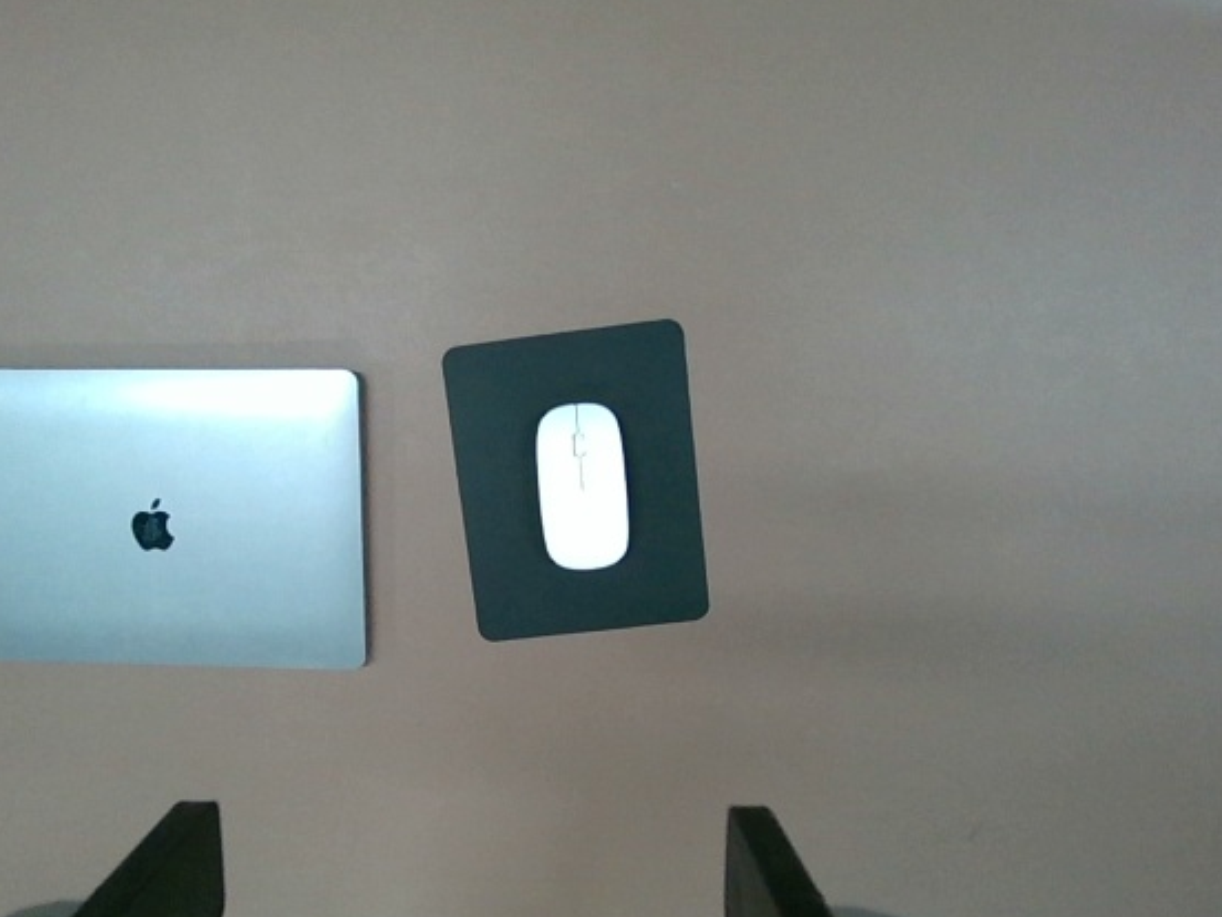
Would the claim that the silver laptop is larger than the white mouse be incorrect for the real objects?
No
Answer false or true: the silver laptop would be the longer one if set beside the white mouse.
True
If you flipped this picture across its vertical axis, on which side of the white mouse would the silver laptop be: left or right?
Right
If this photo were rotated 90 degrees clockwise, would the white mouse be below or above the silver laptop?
Below
